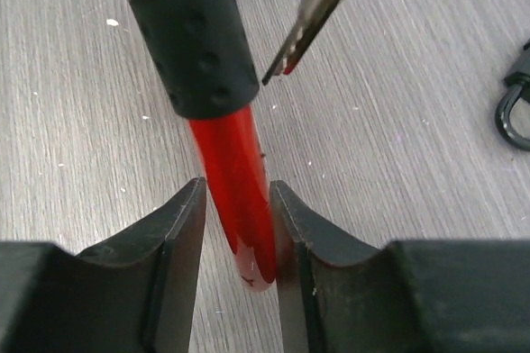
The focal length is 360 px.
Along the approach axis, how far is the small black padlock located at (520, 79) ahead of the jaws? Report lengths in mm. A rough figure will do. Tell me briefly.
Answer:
Roughly 100 mm.
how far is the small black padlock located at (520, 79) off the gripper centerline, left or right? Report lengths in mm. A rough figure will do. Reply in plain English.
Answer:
187 mm to the right to line up with the small black padlock located at (520, 79).
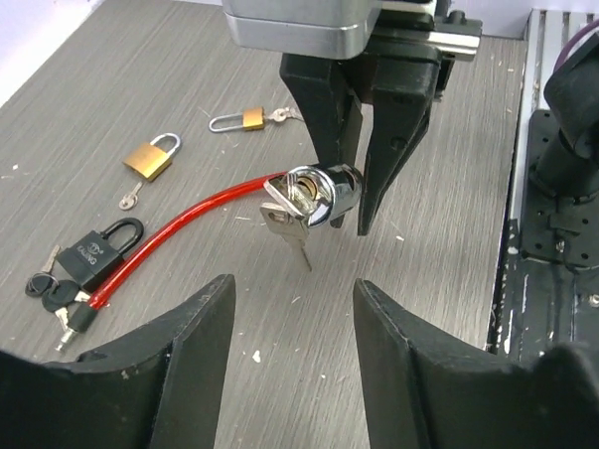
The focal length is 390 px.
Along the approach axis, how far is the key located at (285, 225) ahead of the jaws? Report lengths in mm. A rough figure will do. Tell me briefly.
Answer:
Roughly 20 mm.
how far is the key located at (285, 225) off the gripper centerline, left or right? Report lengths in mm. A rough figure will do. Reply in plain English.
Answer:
3 mm to the left to line up with the key located at (285, 225).
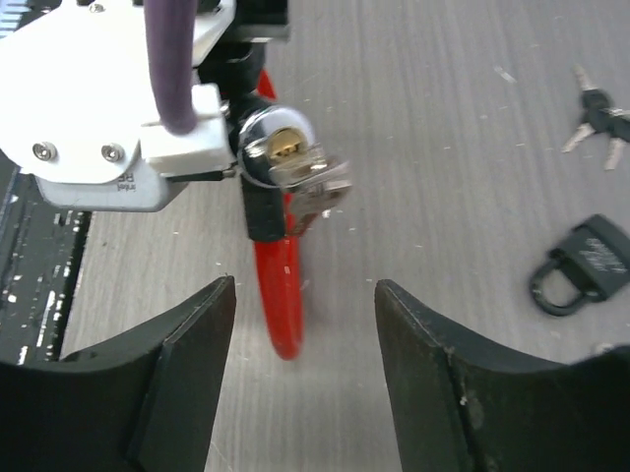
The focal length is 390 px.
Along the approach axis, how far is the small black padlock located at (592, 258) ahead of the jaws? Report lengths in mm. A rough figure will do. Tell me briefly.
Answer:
Roughly 96 mm.
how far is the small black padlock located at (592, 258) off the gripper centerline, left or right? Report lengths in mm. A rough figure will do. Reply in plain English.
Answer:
219 mm to the right to line up with the small black padlock located at (592, 258).
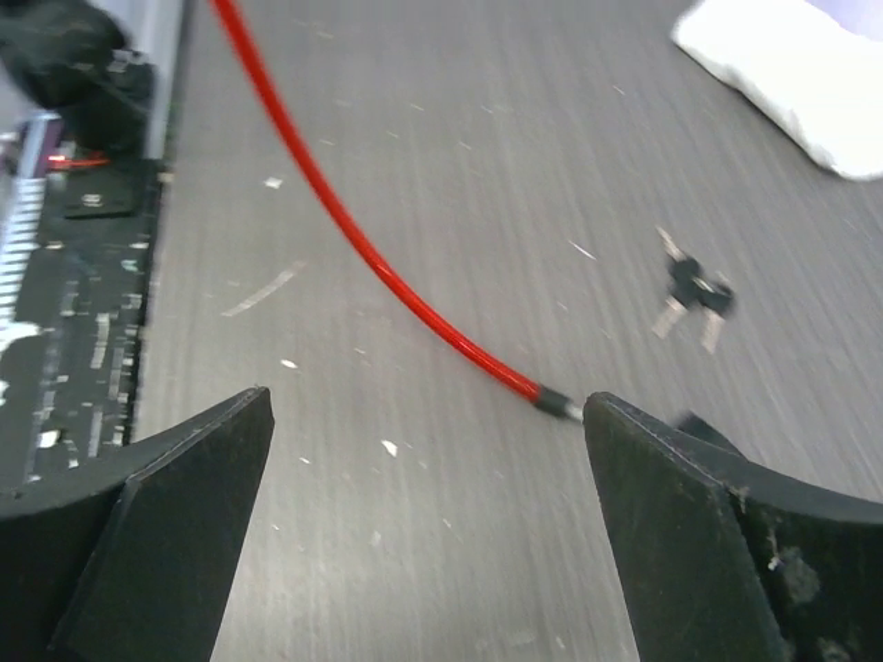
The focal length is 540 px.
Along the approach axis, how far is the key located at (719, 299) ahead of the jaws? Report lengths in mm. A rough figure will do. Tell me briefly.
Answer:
Roughly 232 mm.
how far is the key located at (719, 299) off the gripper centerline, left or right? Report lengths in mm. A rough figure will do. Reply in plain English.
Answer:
241 mm to the right to line up with the key located at (719, 299).
